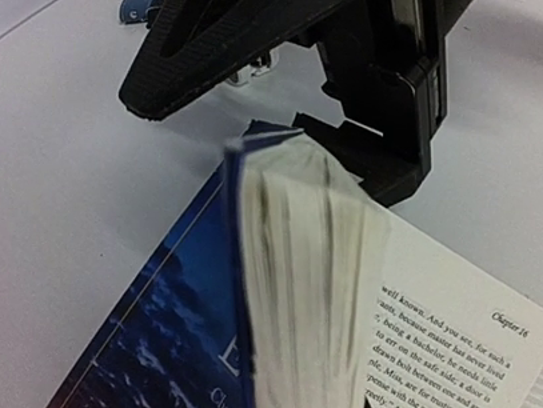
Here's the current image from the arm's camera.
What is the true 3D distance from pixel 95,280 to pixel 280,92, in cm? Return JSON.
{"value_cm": 17.3}
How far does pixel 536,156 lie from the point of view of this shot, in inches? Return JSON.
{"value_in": 9.5}
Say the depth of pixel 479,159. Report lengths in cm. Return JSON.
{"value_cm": 24.9}
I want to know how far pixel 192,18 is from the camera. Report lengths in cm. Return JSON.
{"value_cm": 11.9}
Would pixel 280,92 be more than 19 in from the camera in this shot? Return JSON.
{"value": false}
